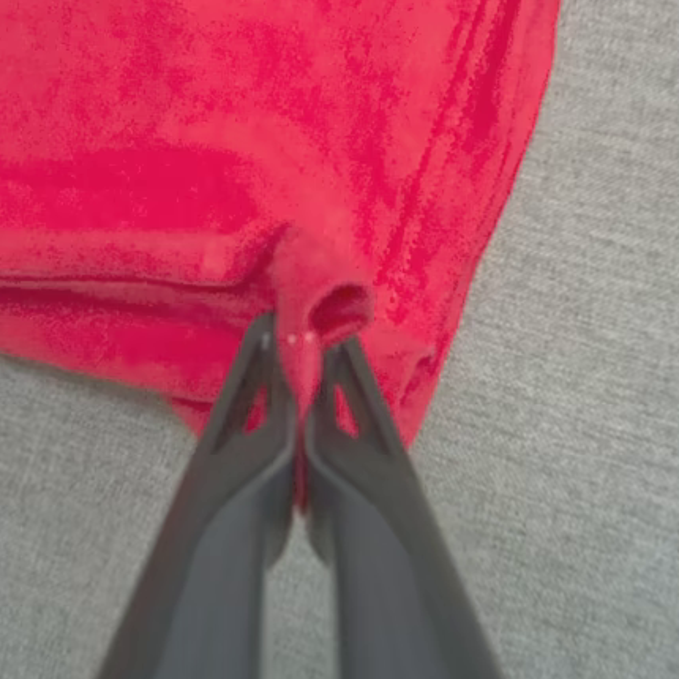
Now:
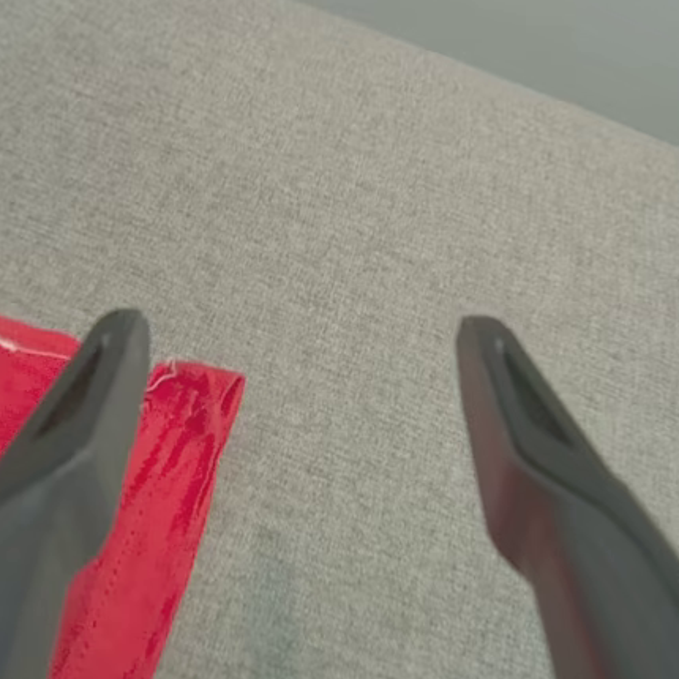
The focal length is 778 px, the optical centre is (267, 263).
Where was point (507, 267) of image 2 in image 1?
out of view
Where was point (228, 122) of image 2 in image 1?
out of view
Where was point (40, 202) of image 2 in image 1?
out of view
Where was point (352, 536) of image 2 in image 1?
out of view
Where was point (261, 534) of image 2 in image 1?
out of view
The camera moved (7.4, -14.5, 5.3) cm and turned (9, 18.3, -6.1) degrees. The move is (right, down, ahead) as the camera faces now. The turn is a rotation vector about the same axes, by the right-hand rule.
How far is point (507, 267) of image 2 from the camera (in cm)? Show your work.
Same point in image 1: out of view, so can't triangulate
Depth ≈ 26.4 cm
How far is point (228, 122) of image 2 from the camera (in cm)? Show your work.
Same point in image 1: out of view, so can't triangulate
Depth ≈ 27.1 cm
